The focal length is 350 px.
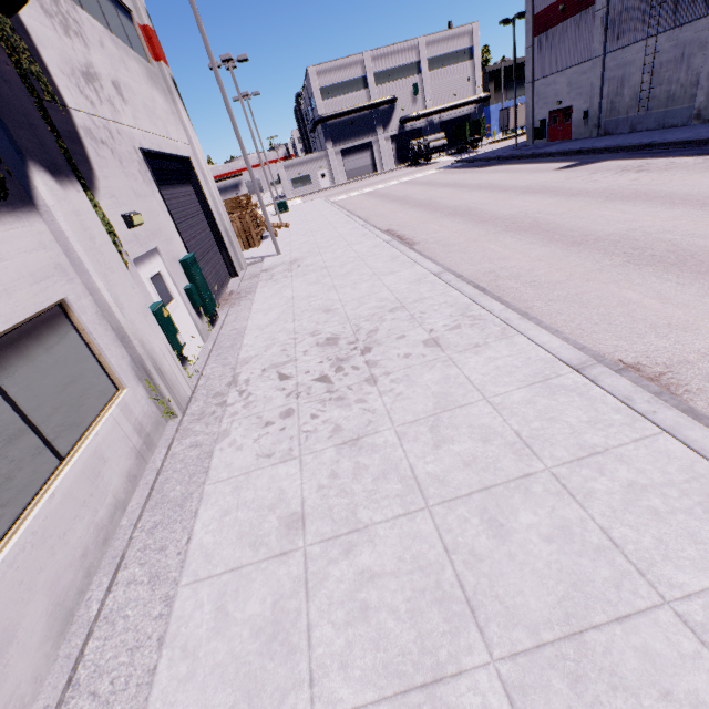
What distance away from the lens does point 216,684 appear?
263 centimetres

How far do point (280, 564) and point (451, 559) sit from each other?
5.12ft

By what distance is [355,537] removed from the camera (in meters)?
3.37

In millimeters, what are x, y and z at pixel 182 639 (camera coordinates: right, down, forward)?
(-1437, 2379, 2957)

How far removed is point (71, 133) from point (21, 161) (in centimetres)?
211

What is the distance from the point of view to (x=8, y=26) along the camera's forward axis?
498 centimetres

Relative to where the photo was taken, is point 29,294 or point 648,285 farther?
point 648,285

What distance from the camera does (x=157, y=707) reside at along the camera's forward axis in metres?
2.59

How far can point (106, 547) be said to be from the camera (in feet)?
13.3

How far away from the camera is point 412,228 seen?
618 inches

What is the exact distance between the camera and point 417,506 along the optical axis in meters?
3.50

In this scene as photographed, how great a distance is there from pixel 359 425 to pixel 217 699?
2873 millimetres

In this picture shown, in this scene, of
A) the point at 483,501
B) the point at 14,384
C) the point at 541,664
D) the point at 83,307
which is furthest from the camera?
the point at 83,307

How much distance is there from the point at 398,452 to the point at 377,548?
1168 mm

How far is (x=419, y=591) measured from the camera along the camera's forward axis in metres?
2.84

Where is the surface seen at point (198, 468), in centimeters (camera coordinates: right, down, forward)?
(-221, 161, 502)

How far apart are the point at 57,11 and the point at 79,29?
74 cm

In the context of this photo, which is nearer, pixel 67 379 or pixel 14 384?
pixel 14 384

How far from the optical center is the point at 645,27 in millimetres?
21359

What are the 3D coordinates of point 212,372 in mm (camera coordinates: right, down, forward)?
(-3060, 393, 7621)

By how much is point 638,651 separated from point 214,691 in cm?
290

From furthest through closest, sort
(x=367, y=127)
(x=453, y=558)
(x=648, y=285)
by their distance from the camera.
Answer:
(x=367, y=127) → (x=648, y=285) → (x=453, y=558)

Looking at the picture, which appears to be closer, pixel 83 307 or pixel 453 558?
pixel 453 558
